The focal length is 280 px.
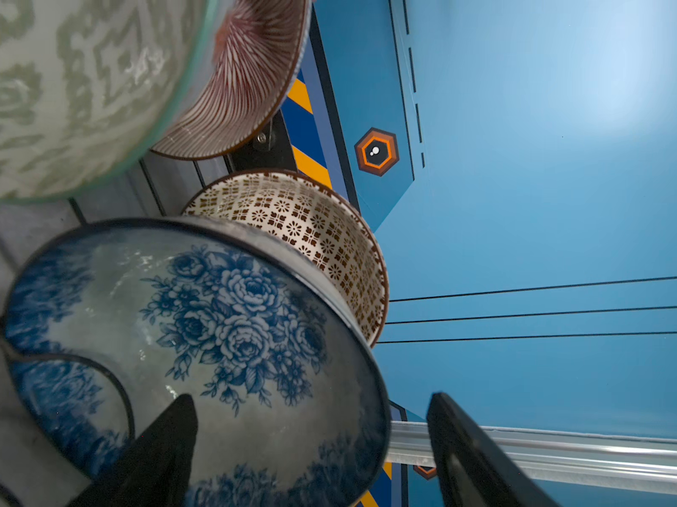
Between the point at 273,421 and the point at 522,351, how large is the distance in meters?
0.390

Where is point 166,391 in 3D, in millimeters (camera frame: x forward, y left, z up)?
(122, 76, -57)

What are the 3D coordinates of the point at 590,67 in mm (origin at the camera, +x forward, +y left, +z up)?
(249, -208, 145)

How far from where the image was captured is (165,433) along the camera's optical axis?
0.236 feet

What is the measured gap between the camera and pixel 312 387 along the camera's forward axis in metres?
0.124

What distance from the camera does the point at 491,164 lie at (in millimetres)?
296

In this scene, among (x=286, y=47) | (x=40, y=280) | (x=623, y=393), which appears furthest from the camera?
(x=623, y=393)

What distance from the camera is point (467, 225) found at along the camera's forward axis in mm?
331

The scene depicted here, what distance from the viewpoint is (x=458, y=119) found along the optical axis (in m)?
0.281

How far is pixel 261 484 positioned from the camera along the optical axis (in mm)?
116

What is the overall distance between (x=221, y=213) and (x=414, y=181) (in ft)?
0.755

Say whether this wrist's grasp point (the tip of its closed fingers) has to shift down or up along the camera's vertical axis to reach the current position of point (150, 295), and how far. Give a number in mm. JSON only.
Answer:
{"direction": "up", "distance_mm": 32}

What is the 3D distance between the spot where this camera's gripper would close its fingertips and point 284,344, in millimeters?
37

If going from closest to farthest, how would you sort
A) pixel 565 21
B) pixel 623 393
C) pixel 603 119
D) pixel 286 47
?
pixel 286 47
pixel 565 21
pixel 603 119
pixel 623 393

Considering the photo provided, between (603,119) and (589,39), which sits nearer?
(589,39)

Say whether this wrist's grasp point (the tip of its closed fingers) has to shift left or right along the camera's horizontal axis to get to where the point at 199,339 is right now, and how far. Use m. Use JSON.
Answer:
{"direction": "left", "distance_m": 0.055}

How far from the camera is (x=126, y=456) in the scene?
6.3cm

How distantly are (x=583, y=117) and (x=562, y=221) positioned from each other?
9.5 centimetres

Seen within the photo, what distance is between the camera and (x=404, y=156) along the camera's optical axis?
12.00 inches

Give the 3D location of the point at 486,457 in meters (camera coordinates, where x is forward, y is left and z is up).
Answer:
(0.075, -0.037, -0.047)

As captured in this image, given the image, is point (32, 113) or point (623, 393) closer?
point (32, 113)

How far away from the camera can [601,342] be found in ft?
1.235

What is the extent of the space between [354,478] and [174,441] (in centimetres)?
5.9

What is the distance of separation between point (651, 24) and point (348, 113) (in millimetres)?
238

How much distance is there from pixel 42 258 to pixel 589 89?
1.210 ft

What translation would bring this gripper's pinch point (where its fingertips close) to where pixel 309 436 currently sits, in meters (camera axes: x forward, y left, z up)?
(0.023, 0.004, -0.022)
